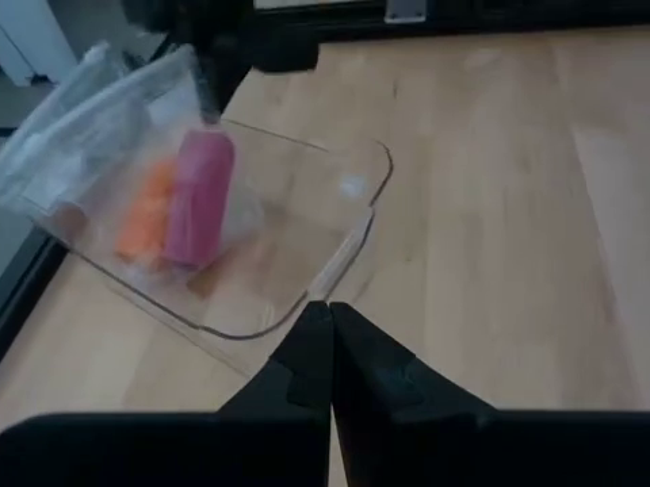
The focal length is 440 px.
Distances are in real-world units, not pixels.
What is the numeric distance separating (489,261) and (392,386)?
0.316 meters

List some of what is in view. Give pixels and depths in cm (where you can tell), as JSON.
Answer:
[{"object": "orange roll", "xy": [144, 215], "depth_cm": 36.3}, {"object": "glass dish", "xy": [359, 225]}]

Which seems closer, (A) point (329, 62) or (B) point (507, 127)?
(B) point (507, 127)

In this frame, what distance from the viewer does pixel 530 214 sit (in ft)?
1.254

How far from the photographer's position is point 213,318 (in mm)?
352

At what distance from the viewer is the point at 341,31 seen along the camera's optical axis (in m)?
0.585

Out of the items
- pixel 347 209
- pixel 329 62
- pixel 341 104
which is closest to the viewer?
pixel 347 209

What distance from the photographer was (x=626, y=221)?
14.45 inches

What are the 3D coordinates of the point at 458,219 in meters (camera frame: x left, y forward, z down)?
(-0.114, 0.387, -0.020)

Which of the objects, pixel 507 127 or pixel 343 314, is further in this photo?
pixel 507 127

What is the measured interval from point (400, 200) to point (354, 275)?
9.0 centimetres

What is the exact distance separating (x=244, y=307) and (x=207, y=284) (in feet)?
0.141

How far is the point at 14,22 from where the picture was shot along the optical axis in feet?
6.478

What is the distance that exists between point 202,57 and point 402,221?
0.223m

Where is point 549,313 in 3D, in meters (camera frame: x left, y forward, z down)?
(-0.160, 0.326, 0.050)

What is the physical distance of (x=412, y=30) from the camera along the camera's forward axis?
1.860 feet

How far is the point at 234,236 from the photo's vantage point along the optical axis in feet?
1.328

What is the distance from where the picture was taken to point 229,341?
33.9cm
